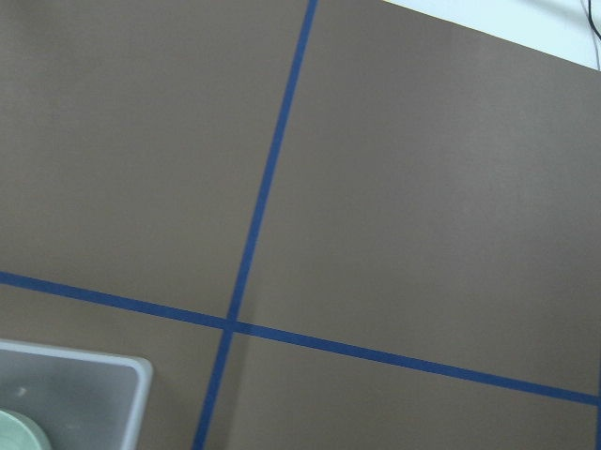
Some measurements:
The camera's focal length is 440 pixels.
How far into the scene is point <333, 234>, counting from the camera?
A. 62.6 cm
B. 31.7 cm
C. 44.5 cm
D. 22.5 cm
C
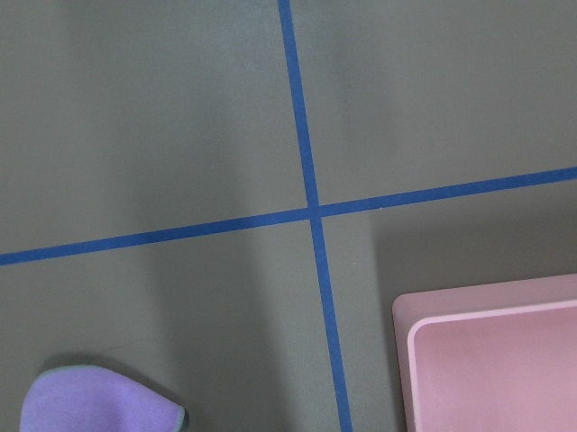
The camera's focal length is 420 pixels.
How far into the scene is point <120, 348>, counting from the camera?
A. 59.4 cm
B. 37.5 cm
B
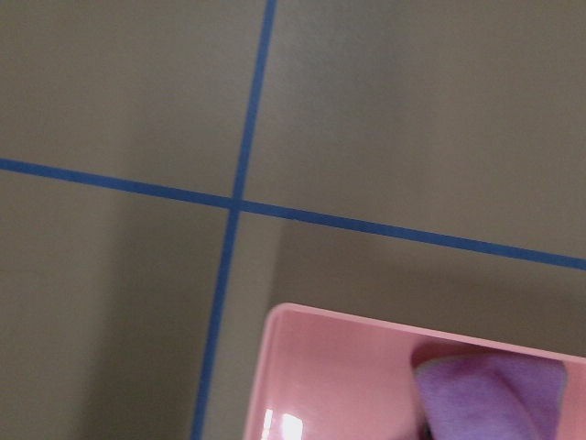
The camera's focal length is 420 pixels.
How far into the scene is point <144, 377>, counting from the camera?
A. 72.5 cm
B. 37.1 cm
B
